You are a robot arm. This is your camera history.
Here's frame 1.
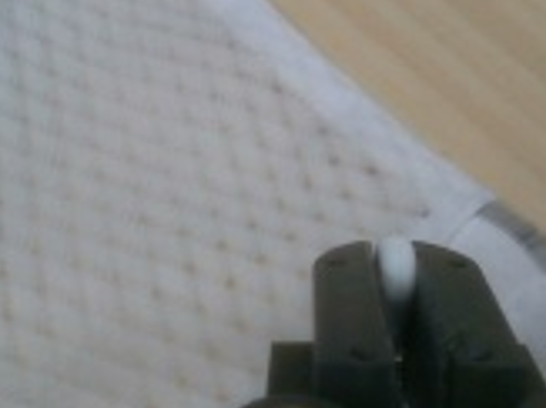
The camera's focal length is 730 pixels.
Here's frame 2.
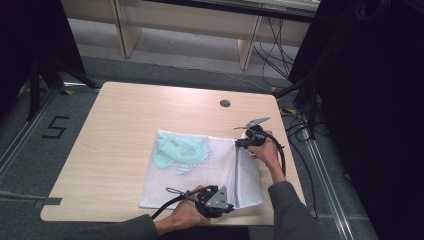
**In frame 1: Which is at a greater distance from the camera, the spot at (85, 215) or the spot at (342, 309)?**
The spot at (85, 215).

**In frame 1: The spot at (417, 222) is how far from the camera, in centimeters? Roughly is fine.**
~13 cm.

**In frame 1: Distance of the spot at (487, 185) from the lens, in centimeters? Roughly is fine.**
~14 cm.

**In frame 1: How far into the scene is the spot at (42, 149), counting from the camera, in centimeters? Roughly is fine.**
~15 cm.

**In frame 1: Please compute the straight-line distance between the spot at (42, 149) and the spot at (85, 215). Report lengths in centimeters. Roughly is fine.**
~2 cm.

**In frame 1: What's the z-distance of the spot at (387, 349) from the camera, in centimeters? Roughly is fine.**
~7 cm.

